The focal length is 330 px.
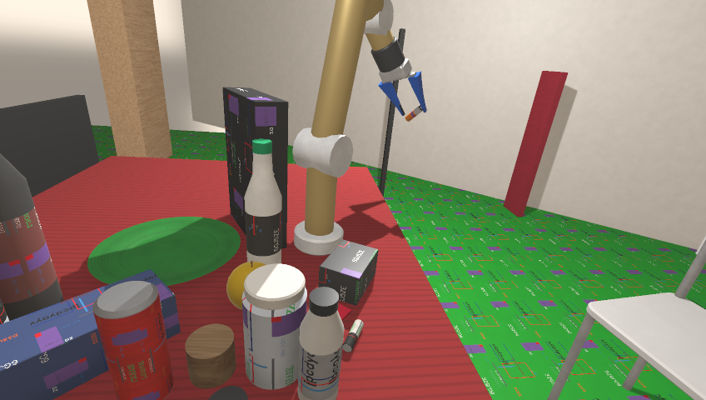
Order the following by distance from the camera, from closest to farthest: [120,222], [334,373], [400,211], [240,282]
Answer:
[334,373], [240,282], [120,222], [400,211]

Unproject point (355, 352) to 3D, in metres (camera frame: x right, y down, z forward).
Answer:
(0.003, 0.204, 0.448)

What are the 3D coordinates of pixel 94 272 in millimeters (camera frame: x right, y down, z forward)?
(-411, 114, 530)

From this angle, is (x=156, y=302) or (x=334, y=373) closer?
(x=156, y=302)

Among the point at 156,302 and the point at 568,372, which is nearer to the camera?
the point at 156,302

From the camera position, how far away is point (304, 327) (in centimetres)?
34.2

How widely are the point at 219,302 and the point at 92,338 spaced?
0.548 feet

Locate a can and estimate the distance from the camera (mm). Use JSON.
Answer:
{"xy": [135, 341], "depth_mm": 315}

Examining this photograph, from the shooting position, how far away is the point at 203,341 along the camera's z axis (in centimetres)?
38.6

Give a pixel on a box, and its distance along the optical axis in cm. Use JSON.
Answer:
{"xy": [349, 271], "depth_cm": 52.5}

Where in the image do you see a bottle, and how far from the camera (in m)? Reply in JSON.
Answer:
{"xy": [263, 208], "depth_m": 0.532}

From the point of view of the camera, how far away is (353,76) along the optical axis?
1.922 feet

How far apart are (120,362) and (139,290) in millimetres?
69

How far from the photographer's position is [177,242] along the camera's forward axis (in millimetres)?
646

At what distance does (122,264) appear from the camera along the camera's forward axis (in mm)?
567

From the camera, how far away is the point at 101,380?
0.38 m

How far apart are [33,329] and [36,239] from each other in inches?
5.15

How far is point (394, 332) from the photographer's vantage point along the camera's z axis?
0.49 meters

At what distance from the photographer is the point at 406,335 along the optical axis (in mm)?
484

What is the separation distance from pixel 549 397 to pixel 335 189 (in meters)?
1.24

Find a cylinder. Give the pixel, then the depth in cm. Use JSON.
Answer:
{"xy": [211, 356], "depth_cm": 36.8}
